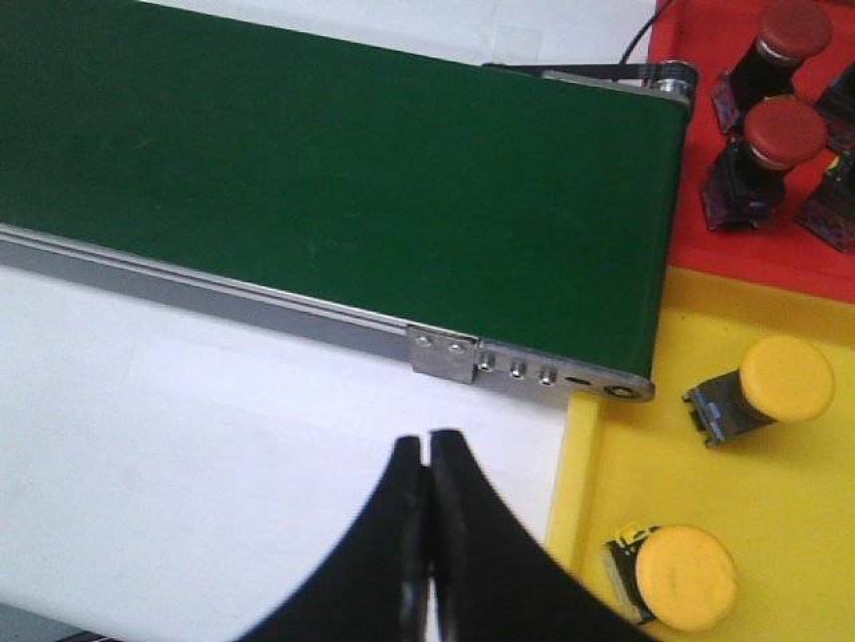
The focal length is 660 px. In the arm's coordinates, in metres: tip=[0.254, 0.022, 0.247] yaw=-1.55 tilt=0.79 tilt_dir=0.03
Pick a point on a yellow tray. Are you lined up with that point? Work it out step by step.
Yellow tray: at (772, 491)
Where the gripper would land if lowered straight down: (443, 568)
Offset right in the image ≈ 0.166 m
Offset up in the image ≈ 0.035 m
Image right, in the arm's axes = (cos(yaw), sin(yaw)) = (cos(-1.55), sin(-1.55)) = (0.021, -1.000)
Image up, in the arm's axes = (-sin(yaw), cos(yaw)) = (1.000, 0.021)
Move = offset right × image right + offset up × image up = 0.166 × (0.021, -1.000) + 0.035 × (1.000, 0.021) = (0.038, -0.165) m
New position = tip + move = (0.254, 0.022) + (0.038, -0.165) = (0.292, -0.143) m
Distance to move = √(0.038² + (-0.165)²) = 0.169 m
Lined up (within 0.02 m)? 0.169 ≥ 0.02, so no
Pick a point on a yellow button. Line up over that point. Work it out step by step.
Yellow button: at (684, 567)
Where the gripper would land if lowered straight down: (443, 568)
Offset right in the image ≈ 0.092 m
Offset up in the image ≈ -0.005 m
Image right, in the arm's axes = (cos(yaw), sin(yaw)) = (cos(-1.55), sin(-1.55)) = (0.021, -1.000)
Image up, in the arm's axes = (-sin(yaw), cos(yaw)) = (1.000, 0.021)
Move = offset right × image right + offset up × image up = 0.092 × (0.021, -1.000) + (-0.005) × (1.000, 0.021) = (-0.003, -0.092) m
New position = tip + move = (0.254, 0.022) + (-0.003, -0.092) = (0.251, -0.070) m
Distance to move = √((-0.003)² + (-0.092)²) = 0.092 m
Lined up to begin with (within 0.02 m)? 0.092 ≥ 0.02, so no
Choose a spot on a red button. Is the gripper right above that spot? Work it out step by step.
Red button: at (794, 26)
Where the gripper would land if lowered straight down: (443, 568)
Offset right in the image ≈ 0.189 m
Offset up in the image ≈ 0.257 m
Image right, in the arm's axes = (cos(yaw), sin(yaw)) = (cos(-1.55), sin(-1.55)) = (0.021, -1.000)
Image up, in the arm's axes = (-sin(yaw), cos(yaw)) = (1.000, 0.021)
Move = offset right × image right + offset up × image up = 0.189 × (0.021, -1.000) + 0.257 × (1.000, 0.021) = (0.261, -0.184) m
New position = tip + move = (0.254, 0.022) + (0.261, -0.184) = (0.515, -0.162) m
Distance to move = √(0.261² + (-0.184)²) = 0.319 m
Lined up (within 0.02 m)? 0.319 ≥ 0.02, so no
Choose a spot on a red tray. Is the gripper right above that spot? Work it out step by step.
Red tray: at (708, 34)
Where the gripper would land if lowered straight down: (443, 568)
Offset right in the image ≈ 0.184 m
Offset up in the image ≈ 0.329 m
Image right, in the arm's axes = (cos(yaw), sin(yaw)) = (cos(-1.55), sin(-1.55)) = (0.021, -1.000)
Image up, in the arm's axes = (-sin(yaw), cos(yaw)) = (1.000, 0.021)
Move = offset right × image right + offset up × image up = 0.184 × (0.021, -1.000) + 0.329 × (1.000, 0.021) = (0.333, -0.177) m
New position = tip + move = (0.254, 0.022) + (0.333, -0.177) = (0.587, -0.155) m
Distance to move = √(0.333² + (-0.177)²) = 0.377 m
Lined up (within 0.02 m)? 0.377 ≥ 0.02, so no
